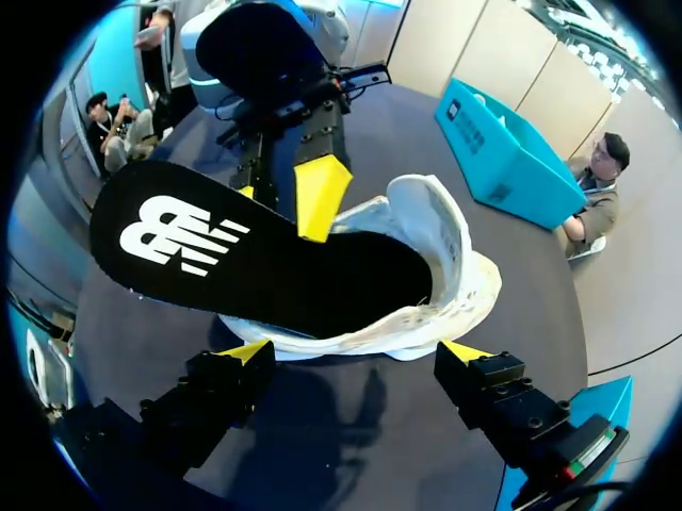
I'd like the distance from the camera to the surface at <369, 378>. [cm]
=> 19.9cm from the camera.
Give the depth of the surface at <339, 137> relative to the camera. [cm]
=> 11.0cm, roughly.
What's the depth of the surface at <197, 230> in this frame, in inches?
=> Estimated at 2.7in.
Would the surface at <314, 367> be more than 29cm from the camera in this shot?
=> No
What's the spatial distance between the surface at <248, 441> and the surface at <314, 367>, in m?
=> Around 0.107m, point to point.
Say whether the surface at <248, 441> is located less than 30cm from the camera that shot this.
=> Yes
